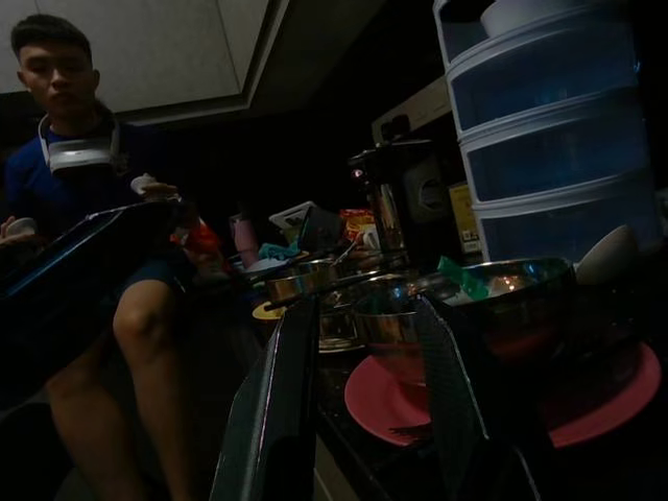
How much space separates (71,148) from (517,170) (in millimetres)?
1085

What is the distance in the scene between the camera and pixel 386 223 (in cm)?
88.6

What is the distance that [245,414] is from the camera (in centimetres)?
6.9

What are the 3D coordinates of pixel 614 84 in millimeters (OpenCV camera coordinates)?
(366, -205, 550)

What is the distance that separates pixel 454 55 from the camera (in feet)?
1.985

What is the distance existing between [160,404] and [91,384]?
0.158 meters

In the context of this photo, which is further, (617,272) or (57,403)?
(57,403)

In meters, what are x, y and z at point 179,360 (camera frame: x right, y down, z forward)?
(-0.342, 0.264, 0.927)

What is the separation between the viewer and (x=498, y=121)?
21.57 inches

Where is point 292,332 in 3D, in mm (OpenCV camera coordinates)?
(-8, 18, 85)

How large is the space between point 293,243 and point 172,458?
78.6 centimetres

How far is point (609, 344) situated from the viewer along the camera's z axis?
282mm

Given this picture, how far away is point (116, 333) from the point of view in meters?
0.898

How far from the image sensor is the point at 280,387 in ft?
0.235

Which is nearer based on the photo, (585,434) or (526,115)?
(585,434)

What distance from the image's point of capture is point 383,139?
4.051 feet

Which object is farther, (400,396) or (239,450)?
(400,396)

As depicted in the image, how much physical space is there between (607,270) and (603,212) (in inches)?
4.14

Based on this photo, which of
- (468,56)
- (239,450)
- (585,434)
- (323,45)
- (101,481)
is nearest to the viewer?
(239,450)

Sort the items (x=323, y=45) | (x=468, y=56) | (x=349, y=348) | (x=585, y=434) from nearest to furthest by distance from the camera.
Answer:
1. (x=585, y=434)
2. (x=349, y=348)
3. (x=468, y=56)
4. (x=323, y=45)

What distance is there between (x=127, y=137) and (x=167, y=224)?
1.152 metres

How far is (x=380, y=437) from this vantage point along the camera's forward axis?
0.841 ft

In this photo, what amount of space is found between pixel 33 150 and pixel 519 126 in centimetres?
119.1
